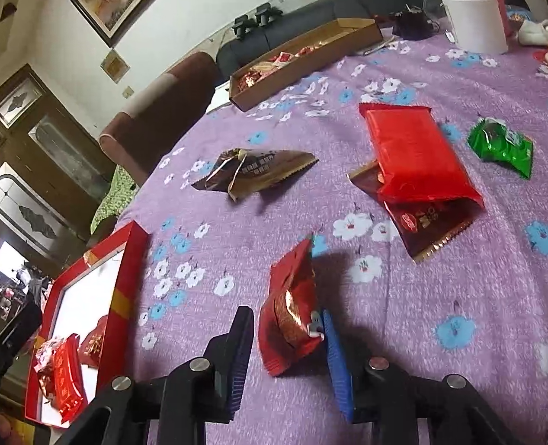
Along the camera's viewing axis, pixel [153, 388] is 6 cm out.
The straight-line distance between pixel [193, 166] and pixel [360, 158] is 26 cm.
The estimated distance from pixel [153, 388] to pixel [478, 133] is 22 cm.
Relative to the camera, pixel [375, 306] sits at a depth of 13 cm.
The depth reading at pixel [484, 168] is 14 cm.
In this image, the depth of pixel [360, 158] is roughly 20 cm.
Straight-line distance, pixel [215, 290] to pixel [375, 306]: 12 cm.
